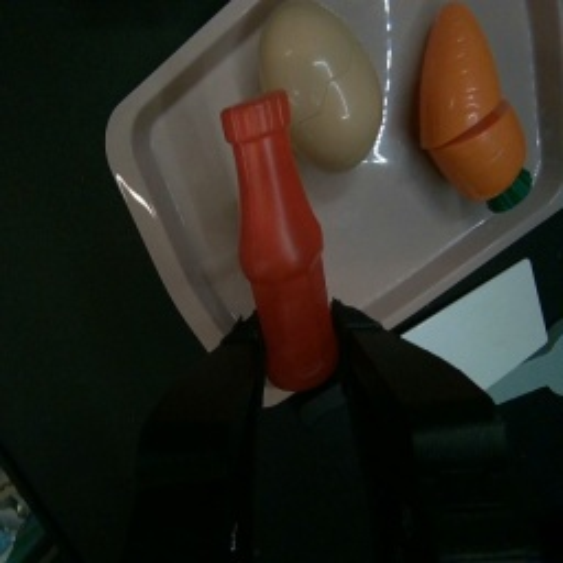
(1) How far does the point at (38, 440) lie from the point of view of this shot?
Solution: 22.1 cm
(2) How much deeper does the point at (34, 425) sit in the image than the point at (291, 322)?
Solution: 10.4 cm
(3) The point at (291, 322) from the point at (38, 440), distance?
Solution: 20.4 cm
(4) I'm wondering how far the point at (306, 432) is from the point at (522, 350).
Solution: 14.9 cm
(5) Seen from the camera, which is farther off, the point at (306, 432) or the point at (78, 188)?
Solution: The point at (306, 432)
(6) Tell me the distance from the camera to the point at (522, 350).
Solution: 22.6 cm
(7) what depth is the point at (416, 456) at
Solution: 7.1 cm
